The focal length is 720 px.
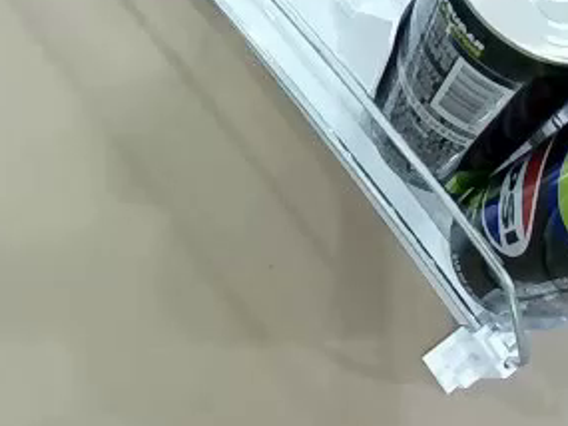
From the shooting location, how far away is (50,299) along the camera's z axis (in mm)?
258

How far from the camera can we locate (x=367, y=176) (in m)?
0.265

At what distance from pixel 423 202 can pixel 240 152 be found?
72 mm

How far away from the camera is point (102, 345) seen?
256 millimetres

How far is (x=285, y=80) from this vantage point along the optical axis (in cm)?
27.2

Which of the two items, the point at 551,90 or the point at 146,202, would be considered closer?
the point at 551,90

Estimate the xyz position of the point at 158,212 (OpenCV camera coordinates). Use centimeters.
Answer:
(-4.7, 0.0, 26.7)

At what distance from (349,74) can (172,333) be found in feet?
0.384

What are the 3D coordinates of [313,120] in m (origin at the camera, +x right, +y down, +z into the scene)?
(0.012, -0.035, 0.270)

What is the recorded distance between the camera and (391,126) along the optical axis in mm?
237

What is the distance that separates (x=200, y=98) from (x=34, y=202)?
76 millimetres

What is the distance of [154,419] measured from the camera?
252 millimetres

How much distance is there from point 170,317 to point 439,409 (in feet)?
0.350

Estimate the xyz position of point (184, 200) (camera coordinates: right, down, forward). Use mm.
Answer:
(-37, -5, 269)

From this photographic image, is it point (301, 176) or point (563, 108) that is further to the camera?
point (301, 176)

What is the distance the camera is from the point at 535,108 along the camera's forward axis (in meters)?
0.178

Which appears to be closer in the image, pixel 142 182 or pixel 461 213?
pixel 461 213

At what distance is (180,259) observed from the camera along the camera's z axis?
0.264 meters

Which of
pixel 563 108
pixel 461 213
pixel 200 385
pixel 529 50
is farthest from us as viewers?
pixel 200 385

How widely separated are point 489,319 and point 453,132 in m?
0.076

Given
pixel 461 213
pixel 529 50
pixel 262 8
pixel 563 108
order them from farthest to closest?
pixel 262 8 > pixel 461 213 > pixel 563 108 > pixel 529 50

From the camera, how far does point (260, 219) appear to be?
26.9 cm

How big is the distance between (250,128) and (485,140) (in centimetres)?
10.3
